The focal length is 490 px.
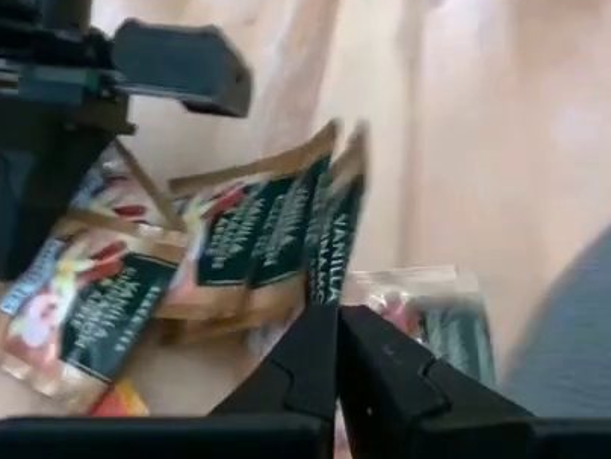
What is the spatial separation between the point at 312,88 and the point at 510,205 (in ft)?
0.364

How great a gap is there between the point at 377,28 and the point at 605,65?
0.115 metres

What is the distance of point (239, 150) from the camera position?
0.227m

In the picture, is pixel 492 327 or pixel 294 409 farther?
pixel 492 327

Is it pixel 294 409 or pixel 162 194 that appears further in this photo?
pixel 162 194

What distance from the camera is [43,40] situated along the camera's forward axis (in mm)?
169

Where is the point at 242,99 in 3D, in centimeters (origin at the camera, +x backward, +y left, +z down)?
(-17.9, 2.3, -4.7)

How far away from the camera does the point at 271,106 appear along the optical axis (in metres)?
0.244

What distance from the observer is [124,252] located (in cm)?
18.5

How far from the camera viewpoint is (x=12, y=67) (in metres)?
0.171

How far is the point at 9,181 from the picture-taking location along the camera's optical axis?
0.595 ft

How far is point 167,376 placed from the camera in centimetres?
16.6

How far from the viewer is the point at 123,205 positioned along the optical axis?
0.201m

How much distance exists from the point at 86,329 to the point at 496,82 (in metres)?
0.210

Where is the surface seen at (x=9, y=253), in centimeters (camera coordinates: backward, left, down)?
(-18.6, 11.3, 0.9)

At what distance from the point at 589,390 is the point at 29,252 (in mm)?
201

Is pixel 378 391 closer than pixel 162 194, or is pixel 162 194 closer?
pixel 378 391

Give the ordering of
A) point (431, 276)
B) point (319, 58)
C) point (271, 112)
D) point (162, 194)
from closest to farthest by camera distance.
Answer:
point (431, 276) < point (162, 194) < point (271, 112) < point (319, 58)

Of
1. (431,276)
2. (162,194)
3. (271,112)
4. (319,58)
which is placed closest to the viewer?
(431,276)

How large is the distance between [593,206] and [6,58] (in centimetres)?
22.3

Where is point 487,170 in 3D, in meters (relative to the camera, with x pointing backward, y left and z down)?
(-0.209, -0.075, -0.024)

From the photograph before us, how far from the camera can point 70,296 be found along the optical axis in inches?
7.00

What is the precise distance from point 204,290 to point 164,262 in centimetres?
2.0
